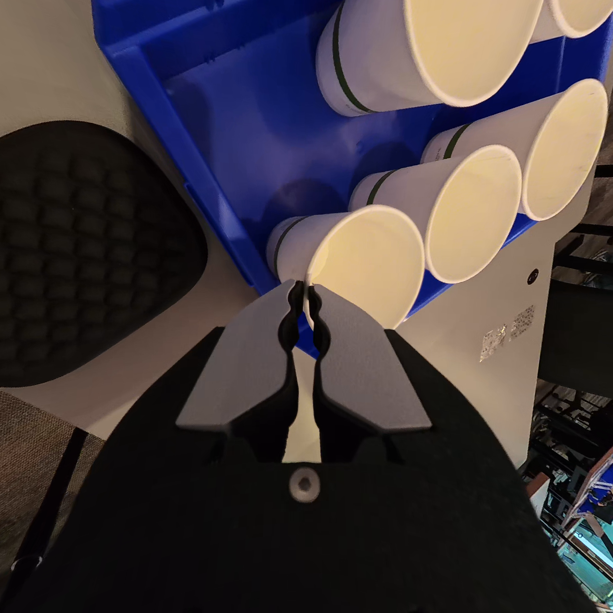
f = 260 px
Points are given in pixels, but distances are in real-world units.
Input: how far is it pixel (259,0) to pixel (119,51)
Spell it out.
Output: eight centimetres
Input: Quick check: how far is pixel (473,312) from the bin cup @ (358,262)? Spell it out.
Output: forty-one centimetres
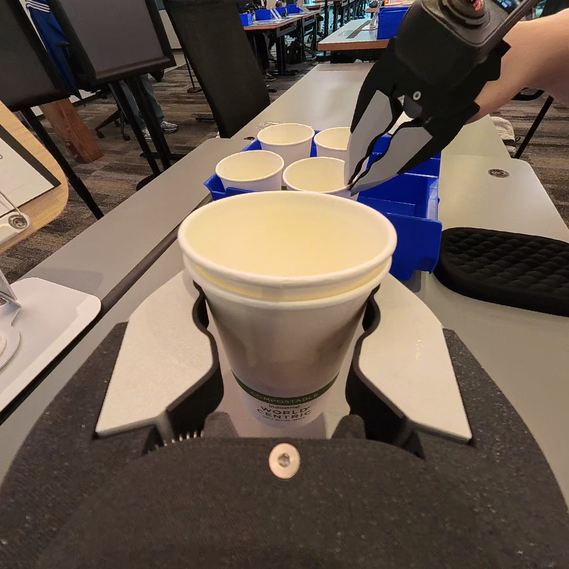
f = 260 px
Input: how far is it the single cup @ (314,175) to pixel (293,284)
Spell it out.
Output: thirty centimetres
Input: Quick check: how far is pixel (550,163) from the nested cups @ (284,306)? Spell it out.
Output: two hundred seventy-nine centimetres
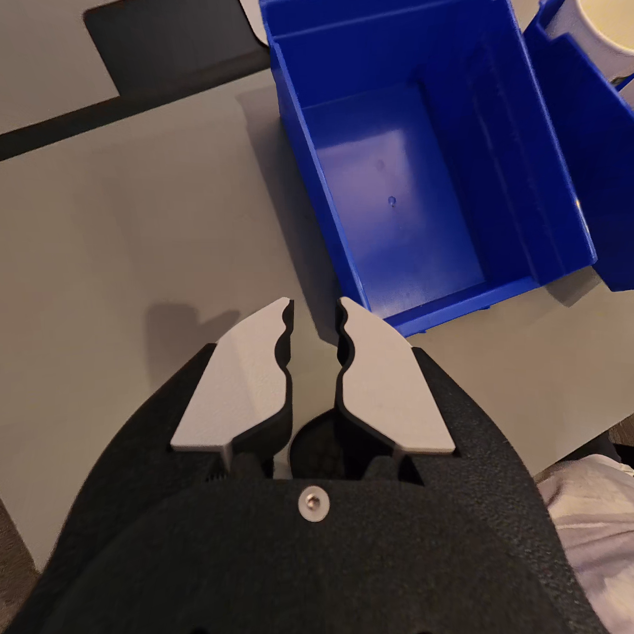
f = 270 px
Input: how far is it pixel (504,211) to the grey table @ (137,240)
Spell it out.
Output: thirty-nine centimetres
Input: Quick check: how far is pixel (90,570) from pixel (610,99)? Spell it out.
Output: forty centimetres
